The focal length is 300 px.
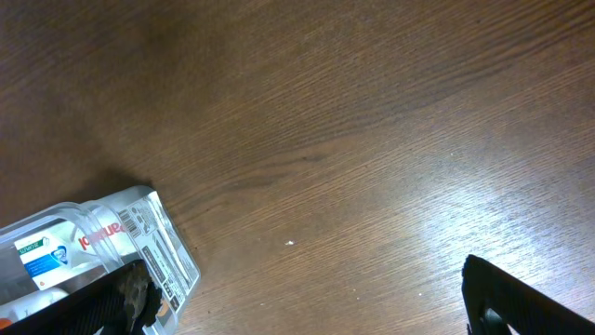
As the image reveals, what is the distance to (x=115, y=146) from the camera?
0.277 m

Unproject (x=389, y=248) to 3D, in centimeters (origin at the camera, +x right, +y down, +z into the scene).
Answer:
(8.8, 7.7, 28.0)

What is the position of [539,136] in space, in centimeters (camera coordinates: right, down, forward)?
(20.7, -2.5, 25.2)

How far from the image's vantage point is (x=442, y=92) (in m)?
0.250

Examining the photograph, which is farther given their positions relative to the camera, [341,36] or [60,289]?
[60,289]

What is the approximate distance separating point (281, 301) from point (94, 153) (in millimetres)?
228

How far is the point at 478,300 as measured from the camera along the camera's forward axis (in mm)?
81

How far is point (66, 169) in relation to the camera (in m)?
0.285

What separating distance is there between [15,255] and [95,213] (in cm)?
12.4

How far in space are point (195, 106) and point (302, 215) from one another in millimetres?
137

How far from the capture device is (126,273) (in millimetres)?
81

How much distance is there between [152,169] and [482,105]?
29.5 cm

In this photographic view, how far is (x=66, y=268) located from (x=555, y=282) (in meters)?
0.446

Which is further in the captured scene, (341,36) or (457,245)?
(457,245)

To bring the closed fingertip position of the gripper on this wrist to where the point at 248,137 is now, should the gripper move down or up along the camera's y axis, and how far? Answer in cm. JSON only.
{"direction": "up", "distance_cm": 6.1}

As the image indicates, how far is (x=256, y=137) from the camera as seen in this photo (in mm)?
267

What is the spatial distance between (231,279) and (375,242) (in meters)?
0.145

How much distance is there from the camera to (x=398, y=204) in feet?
0.890

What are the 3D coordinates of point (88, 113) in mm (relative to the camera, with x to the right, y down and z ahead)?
(-188, -48, 273)

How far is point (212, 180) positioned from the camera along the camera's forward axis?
27.8 cm

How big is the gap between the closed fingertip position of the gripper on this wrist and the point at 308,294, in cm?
22.0

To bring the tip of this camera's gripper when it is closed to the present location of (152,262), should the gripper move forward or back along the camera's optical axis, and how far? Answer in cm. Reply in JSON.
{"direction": "forward", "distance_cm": 14.3}

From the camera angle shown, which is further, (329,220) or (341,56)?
(329,220)

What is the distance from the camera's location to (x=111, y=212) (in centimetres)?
22.4

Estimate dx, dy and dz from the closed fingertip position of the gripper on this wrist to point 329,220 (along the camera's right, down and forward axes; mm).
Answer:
(32, 15, 183)
